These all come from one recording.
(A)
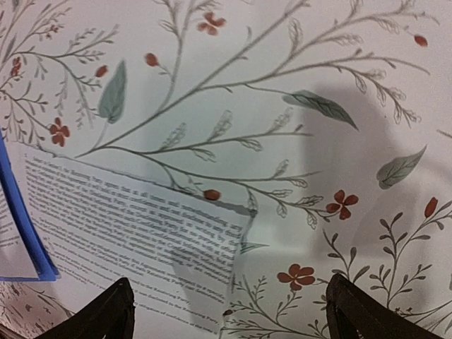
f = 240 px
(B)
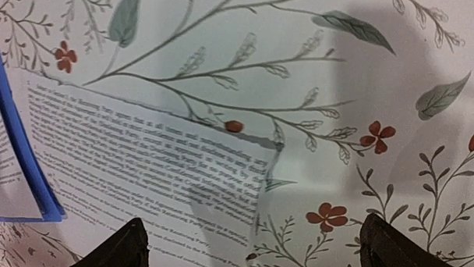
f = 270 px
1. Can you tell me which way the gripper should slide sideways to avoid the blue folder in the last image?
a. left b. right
b. right
